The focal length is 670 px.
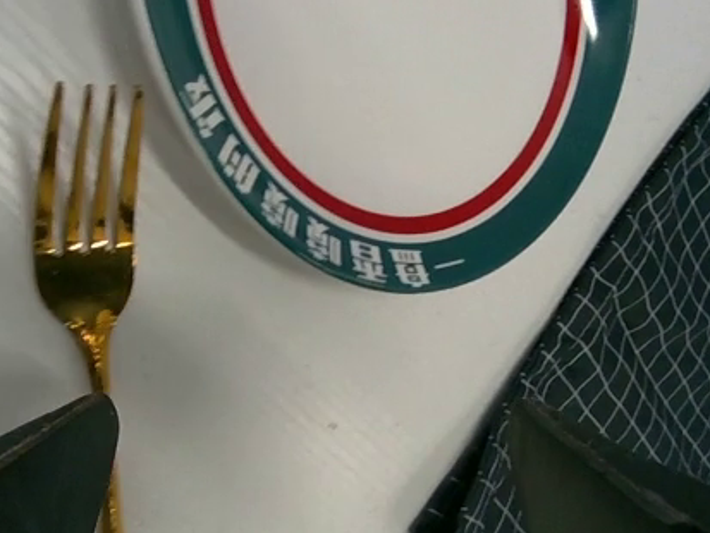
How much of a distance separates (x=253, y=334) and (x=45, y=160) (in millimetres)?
80

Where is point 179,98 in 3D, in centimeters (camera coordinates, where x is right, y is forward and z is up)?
(-4.4, 17.3, 4.2)

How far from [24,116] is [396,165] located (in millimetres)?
121

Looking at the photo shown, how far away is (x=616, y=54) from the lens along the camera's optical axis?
27.8cm

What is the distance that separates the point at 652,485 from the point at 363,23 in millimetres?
177

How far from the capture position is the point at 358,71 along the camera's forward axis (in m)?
0.226

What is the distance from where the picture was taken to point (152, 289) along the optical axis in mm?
193

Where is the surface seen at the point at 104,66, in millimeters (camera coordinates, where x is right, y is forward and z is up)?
(-66, 179, 52)

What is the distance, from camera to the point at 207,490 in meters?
0.212

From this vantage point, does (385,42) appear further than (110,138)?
Yes

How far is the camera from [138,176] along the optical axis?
0.188 m

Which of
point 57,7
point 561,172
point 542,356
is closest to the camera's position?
point 57,7

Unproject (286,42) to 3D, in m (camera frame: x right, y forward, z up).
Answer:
(-0.021, 0.210, 0.067)

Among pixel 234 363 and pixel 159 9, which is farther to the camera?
pixel 234 363

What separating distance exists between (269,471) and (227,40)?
138 mm

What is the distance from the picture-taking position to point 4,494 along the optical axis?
0.093 m

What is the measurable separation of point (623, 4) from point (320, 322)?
17.5 centimetres

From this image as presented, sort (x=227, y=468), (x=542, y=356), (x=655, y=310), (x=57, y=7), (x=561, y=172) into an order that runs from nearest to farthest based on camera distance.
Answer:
(x=57, y=7) → (x=227, y=468) → (x=561, y=172) → (x=542, y=356) → (x=655, y=310)

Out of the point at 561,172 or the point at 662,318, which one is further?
the point at 662,318

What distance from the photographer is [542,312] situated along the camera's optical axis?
0.987 ft

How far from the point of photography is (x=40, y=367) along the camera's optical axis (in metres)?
0.177

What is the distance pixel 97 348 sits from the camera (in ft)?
0.598

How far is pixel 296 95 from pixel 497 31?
0.092 m
